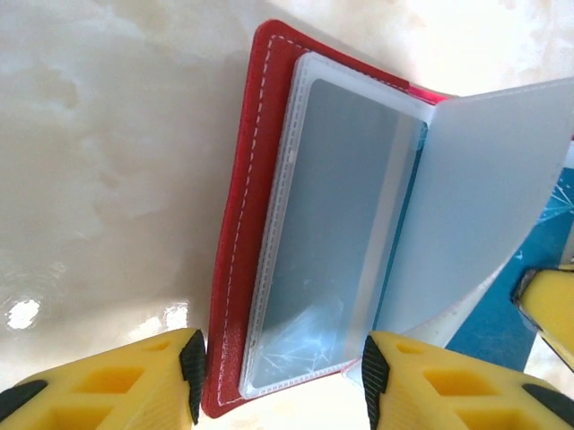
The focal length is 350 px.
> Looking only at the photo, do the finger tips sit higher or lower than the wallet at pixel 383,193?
Lower
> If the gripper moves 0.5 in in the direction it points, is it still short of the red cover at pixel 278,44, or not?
Yes
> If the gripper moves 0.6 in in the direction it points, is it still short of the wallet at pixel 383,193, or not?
Yes
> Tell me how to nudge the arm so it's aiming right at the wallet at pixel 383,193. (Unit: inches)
right 1.2 and up 1.2
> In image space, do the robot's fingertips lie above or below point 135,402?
Above
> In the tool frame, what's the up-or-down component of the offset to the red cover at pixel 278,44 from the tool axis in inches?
up 2.9
